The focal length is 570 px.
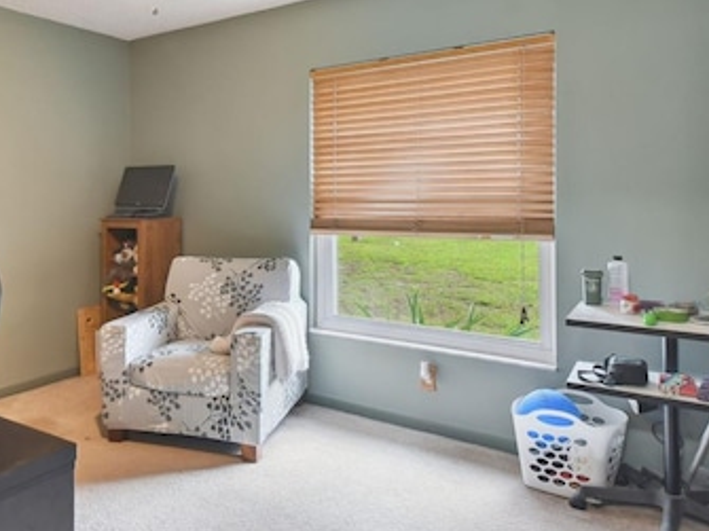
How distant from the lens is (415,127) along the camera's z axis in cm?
312

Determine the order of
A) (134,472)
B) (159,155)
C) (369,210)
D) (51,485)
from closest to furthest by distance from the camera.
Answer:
(51,485)
(134,472)
(369,210)
(159,155)

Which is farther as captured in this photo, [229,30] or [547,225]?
[229,30]

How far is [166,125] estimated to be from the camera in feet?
12.9

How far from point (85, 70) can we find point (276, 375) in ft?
8.40

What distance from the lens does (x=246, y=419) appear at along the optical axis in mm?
2745

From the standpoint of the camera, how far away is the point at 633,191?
9.01 ft

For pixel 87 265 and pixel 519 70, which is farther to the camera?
pixel 87 265

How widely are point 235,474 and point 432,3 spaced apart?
100 inches

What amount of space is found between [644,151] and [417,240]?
1.14 metres

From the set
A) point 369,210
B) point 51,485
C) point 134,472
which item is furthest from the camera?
point 369,210

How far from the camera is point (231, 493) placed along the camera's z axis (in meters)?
2.50

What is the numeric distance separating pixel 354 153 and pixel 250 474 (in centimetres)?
178

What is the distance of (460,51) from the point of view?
294cm

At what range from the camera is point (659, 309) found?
8.03 feet

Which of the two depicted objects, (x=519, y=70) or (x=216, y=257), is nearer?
(x=519, y=70)

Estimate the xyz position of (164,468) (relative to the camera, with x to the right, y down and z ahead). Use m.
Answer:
(-0.90, 0.93, 2.65)

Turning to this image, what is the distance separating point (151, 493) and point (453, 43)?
8.48ft

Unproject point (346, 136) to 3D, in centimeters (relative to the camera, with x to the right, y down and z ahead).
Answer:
(-7, -77, 332)

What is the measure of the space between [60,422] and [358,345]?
172cm

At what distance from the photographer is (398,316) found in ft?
11.2

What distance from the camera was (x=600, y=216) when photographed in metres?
2.82

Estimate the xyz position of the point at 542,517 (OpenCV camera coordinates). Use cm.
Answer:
(69, 95, 253)
